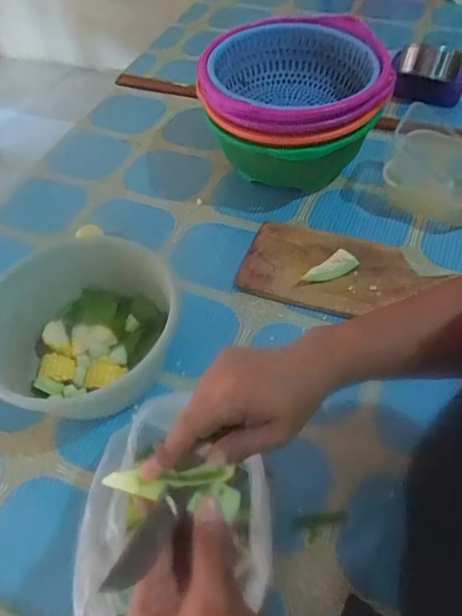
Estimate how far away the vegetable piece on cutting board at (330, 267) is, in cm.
70.0
